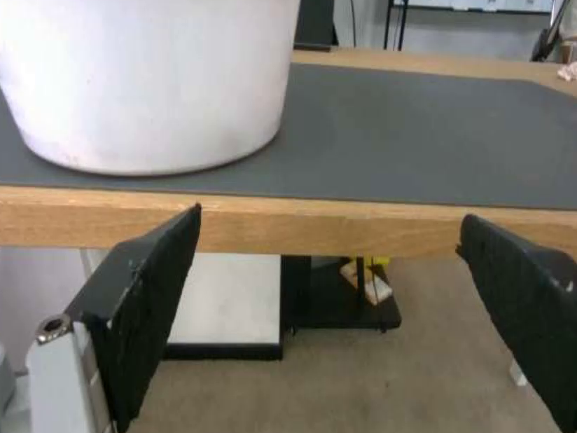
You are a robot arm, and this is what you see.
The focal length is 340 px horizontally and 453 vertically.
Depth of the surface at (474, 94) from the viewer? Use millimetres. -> 468
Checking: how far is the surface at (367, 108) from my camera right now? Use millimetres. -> 377
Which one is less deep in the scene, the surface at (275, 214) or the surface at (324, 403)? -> surface at (275, 214)
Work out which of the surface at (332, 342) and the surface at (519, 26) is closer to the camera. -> surface at (332, 342)
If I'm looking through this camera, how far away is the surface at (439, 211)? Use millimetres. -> 217
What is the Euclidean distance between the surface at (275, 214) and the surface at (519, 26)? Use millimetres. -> 3510
